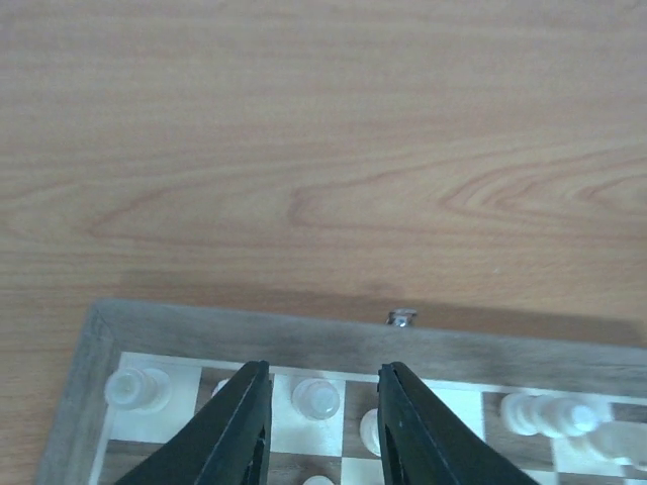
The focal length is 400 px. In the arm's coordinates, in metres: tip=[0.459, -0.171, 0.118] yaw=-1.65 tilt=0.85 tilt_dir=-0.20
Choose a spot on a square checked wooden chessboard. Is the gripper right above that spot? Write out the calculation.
Square checked wooden chessboard: pixel (308, 449)
Where the gripper would land: (301, 400)
Offset right in the image ≈ 0.003 m
Offset up in the image ≈ -0.019 m
Image right, in the arm's axes = (cos(yaw), sin(yaw)) = (cos(-1.65), sin(-1.65)) = (-0.079, -0.997)
Image up, in the arm's axes = (-sin(yaw), cos(yaw)) = (0.997, -0.079)
Move = offset right × image right + offset up × image up = 0.003 × (-0.079, -0.997) + (-0.019) × (0.997, -0.079) = (-0.019, -0.001) m
Target = tip + move = (0.459, -0.171) + (-0.019, -0.001) = (0.440, -0.172) m
Distance to move = √((-0.019)² + (-0.001)²) = 0.019 m
Lined up (within 0.02 m)? 0.019 < 0.02, so yes
